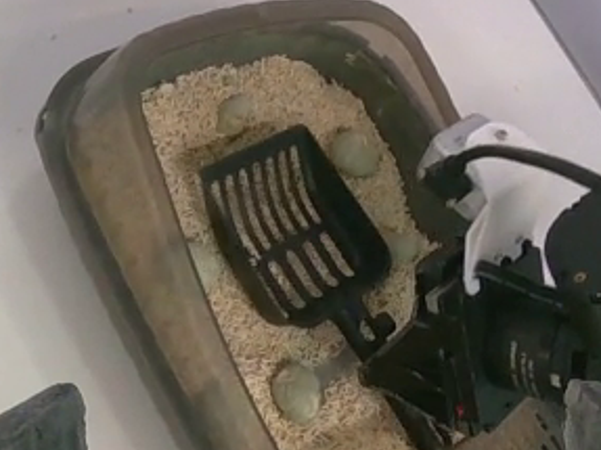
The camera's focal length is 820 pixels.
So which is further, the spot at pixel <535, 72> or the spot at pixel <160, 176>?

the spot at pixel <535, 72>

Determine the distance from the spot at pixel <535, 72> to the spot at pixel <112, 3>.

39 cm

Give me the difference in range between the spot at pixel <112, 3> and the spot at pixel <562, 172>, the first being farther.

23 cm

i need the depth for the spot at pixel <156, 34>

42 cm

